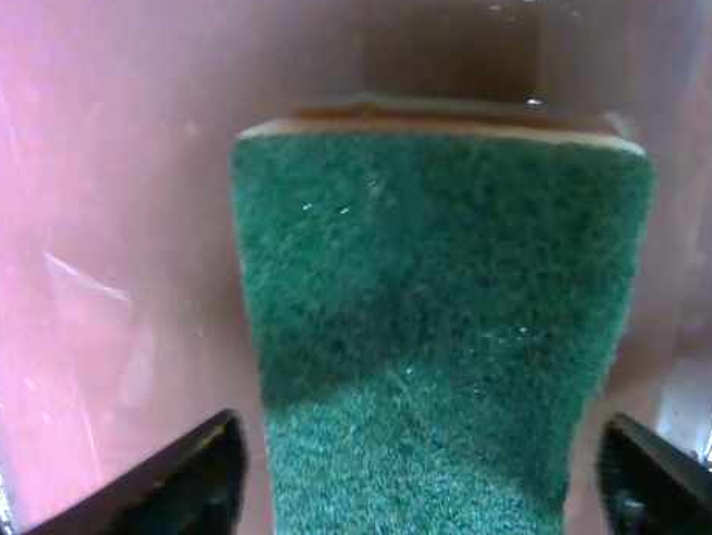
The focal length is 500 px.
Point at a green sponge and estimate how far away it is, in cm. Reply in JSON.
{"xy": [440, 246], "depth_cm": 6.8}
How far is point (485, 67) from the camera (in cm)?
8.4
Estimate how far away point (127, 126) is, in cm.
9.0
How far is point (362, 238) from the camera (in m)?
0.069
